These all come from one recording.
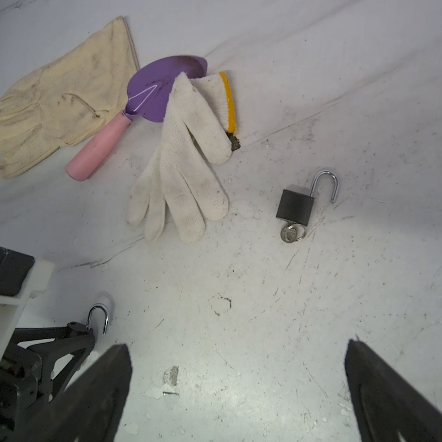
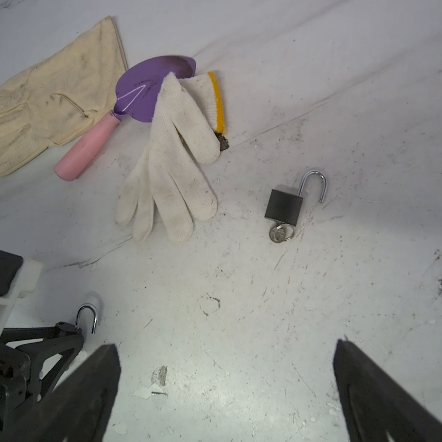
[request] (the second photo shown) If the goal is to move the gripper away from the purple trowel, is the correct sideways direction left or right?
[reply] right
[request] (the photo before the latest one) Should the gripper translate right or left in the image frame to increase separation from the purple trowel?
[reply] right
